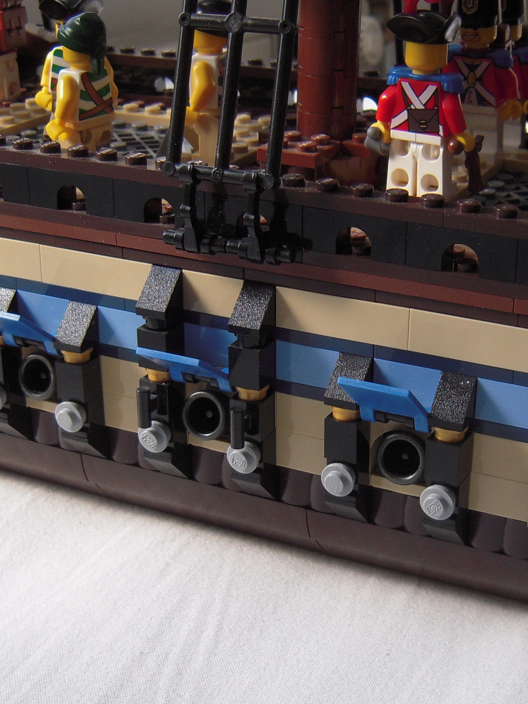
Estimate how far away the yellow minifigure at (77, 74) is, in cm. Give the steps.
Endpoints: (71, 16), (95, 149)
Actual span ≈ 3.5 cm
Apparent span = √((95 − 71)² + (149 − 16)²) = 135 px
Focal length ≈ 1220 px
Distance from the camera = focal length × actual span / apparent span = 1220 × 3.5 / 135 = 31.6 cm
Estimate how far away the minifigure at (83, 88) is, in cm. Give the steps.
Endpoints: (69, 16), (95, 149)
Actual span ≈ 3.5 cm
Apparent span = √((95 − 69)² + (149 − 16)²) = 136 px
Distance from the camera = focal length × actual span / apparent span = 1220 × 3.5 / 136 = 31.4 cm
